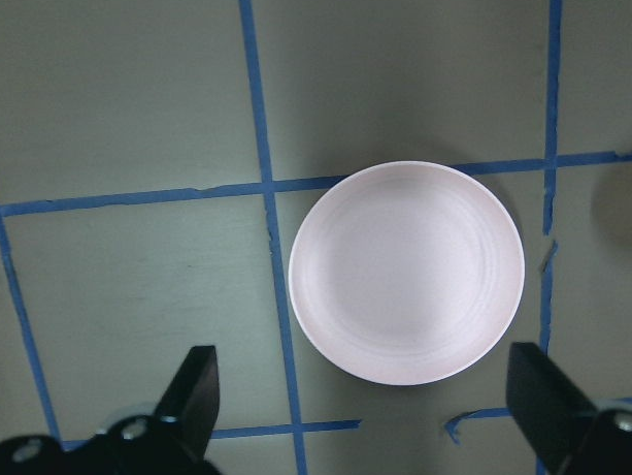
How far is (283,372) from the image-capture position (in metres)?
0.46

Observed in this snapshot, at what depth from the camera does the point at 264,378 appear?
0.46 metres

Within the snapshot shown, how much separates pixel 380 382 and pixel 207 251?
19.4 cm

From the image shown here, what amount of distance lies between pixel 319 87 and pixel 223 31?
0.09m

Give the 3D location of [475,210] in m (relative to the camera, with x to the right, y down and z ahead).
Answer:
(0.134, -0.023, 0.402)

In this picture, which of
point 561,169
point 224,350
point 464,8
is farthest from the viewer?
point 224,350

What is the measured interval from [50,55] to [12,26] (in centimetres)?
3.4

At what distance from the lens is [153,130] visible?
0.41 metres

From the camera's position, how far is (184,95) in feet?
1.31

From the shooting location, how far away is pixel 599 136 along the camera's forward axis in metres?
0.40

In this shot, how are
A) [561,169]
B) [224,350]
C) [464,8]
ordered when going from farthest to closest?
[224,350] → [561,169] → [464,8]

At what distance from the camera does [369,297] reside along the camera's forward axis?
43.4cm

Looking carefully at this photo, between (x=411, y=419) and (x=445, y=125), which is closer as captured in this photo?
(x=445, y=125)

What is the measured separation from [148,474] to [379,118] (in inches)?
14.00

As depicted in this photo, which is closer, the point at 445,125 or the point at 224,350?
the point at 445,125

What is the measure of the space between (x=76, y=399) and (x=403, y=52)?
17.25 inches

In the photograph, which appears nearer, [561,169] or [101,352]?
[561,169]

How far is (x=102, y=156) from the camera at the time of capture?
412mm

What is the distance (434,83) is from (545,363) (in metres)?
0.31

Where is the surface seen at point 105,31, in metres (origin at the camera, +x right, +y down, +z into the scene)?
(-0.167, -0.164, 0.387)

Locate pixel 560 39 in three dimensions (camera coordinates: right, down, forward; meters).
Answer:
(0.195, -0.158, 0.381)

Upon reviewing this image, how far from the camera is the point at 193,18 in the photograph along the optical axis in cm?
38.3

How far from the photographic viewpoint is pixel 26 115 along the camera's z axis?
1.327ft
